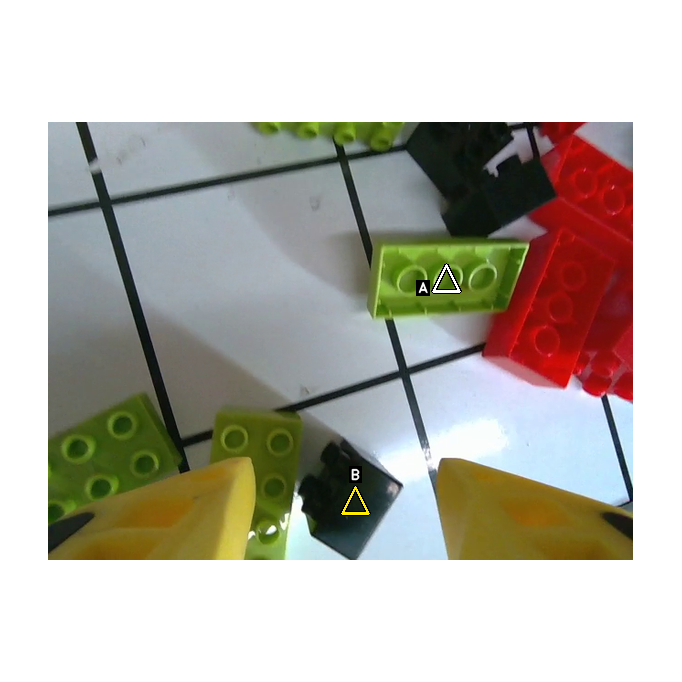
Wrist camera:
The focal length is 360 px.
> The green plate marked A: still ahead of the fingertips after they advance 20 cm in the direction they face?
no
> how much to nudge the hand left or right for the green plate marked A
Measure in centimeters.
right by 4.5 cm
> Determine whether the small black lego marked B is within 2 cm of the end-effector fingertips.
no
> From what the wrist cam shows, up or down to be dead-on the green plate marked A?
up
